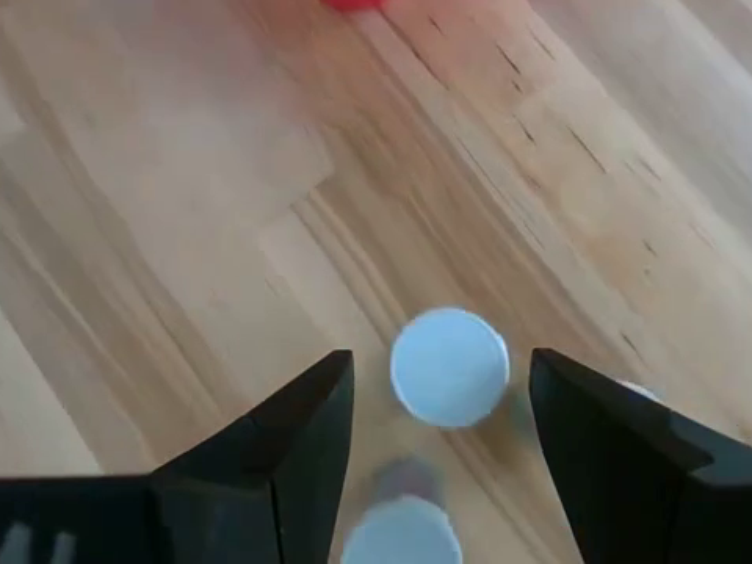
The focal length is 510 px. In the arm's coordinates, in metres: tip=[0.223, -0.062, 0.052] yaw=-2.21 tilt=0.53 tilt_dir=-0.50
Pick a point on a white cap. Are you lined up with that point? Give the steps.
White cap: pixel (401, 535)
Going straight down, the gripper lands at: (450, 369)
Offset right in the picture ≈ -0.011 m
Offset up in the picture ≈ -0.036 m
Picture right, in the arm's axes = (cos(yaw), sin(yaw)) = (cos(-2.21), sin(-2.21)) = (-0.597, -0.803)
Picture up, in the arm's axes = (-sin(yaw), cos(yaw)) = (0.803, -0.597)
Move = offset right × picture right + offset up × picture up = -0.011 × (-0.597, -0.803) + (-0.036) × (0.803, -0.597) = (-0.022, 0.030) m
New position = tip + move = (0.223, -0.062) + (-0.022, 0.030) = (0.201, -0.032) m
Distance to move = √((-0.022)² + 0.030²) = 0.037 m
Lined up (within 0.02 m)? 0.037 ≥ 0.02, so no
